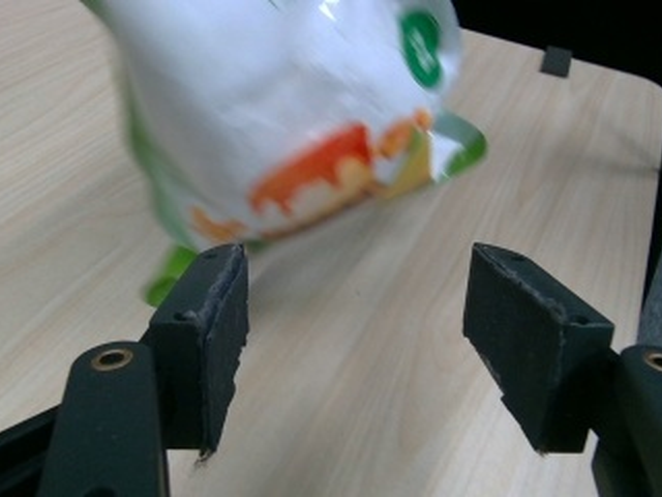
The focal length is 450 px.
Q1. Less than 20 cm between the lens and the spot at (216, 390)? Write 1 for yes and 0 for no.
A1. 1

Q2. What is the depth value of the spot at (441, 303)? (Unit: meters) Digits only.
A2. 0.207

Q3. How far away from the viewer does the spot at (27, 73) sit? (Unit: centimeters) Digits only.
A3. 31.4

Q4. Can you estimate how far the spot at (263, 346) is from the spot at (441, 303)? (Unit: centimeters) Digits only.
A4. 8.3

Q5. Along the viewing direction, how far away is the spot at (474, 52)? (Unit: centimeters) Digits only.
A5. 36.8

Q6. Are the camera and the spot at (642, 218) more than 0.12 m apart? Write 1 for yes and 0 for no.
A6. 1

